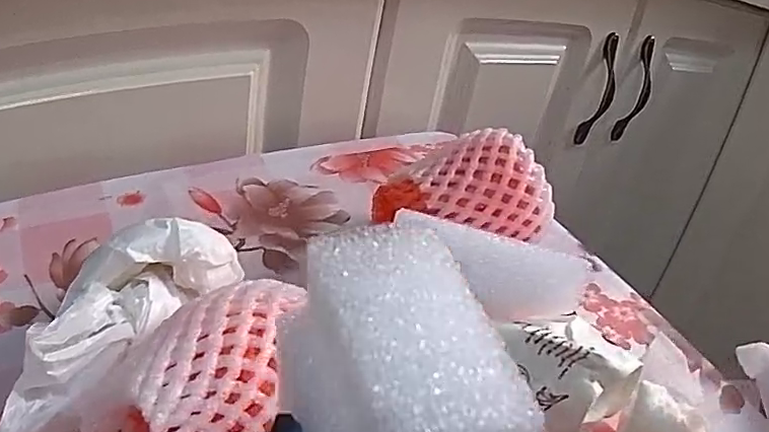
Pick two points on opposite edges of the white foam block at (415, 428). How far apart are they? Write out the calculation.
Real size ≈ 4.2 cm
Endpoints: (304, 428), (540, 429)
Apparent size = sqrt((540 - 304)^2 + (429 - 428)^2) = 236 px
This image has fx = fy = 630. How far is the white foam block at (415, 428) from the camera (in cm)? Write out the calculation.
Distance from the camera = focal length * real size / apparent size = 630 * 4.2 / 236 = 11.2 cm
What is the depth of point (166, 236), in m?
0.245
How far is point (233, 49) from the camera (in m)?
0.394
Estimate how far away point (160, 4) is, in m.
0.344
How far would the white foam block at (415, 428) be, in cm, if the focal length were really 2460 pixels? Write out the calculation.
Distance from the camera = focal length * real size / apparent size = 2460 * 4.2 / 236 = 43.8 cm
